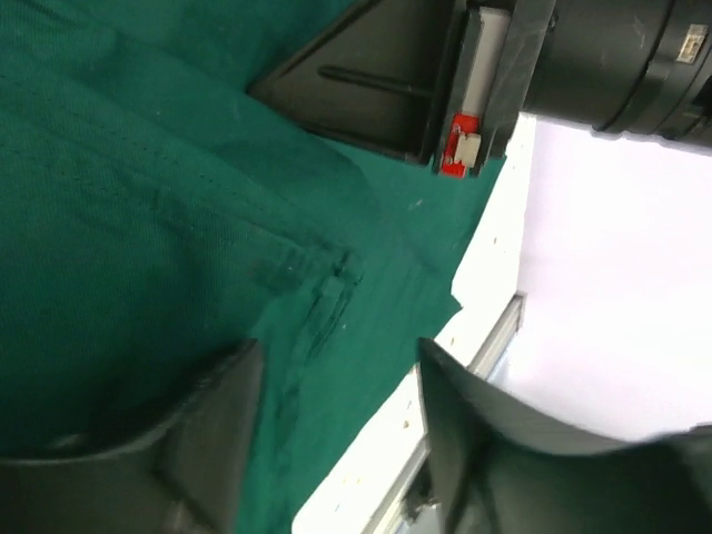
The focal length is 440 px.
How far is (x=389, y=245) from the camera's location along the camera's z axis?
0.747 ft

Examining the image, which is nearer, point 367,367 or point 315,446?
point 315,446

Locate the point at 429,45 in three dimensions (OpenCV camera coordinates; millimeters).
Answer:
(23, -77, 147)

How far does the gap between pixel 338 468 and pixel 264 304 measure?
0.814 feet

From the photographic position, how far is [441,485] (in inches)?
4.25

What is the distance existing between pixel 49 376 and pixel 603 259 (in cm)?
66.2

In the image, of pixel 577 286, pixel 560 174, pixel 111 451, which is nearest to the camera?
pixel 111 451

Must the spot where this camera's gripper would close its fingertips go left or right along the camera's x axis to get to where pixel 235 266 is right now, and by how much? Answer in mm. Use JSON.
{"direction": "left", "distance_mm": 31}

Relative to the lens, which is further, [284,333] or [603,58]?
[284,333]

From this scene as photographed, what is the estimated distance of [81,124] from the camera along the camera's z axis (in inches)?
3.98

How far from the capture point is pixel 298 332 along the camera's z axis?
171 millimetres

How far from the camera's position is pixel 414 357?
318 mm

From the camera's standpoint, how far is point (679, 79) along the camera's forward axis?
4.94 inches

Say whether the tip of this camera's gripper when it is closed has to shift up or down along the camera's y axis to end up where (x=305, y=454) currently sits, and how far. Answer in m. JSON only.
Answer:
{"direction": "down", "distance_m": 0.063}

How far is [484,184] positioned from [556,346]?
44.2 cm

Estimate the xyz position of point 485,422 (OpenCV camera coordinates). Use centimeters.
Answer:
(2.2, 2.7, 7.8)

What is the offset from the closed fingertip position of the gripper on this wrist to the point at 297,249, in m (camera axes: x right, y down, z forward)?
(-0.015, -0.032, 0.007)

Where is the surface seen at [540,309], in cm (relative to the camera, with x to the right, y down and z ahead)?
(29.7, 6.6, 72.5)

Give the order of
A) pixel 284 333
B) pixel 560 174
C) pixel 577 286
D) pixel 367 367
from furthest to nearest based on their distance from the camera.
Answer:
1. pixel 577 286
2. pixel 560 174
3. pixel 367 367
4. pixel 284 333

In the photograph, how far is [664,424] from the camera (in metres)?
0.696

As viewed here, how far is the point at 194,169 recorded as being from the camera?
0.392 feet

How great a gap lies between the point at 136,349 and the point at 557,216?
60.8 cm

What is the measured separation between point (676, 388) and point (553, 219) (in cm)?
32.8

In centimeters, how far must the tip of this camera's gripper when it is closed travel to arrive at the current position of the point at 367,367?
10.1

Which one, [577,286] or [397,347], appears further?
[577,286]

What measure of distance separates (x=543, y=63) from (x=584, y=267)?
57.6 cm

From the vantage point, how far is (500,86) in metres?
0.127
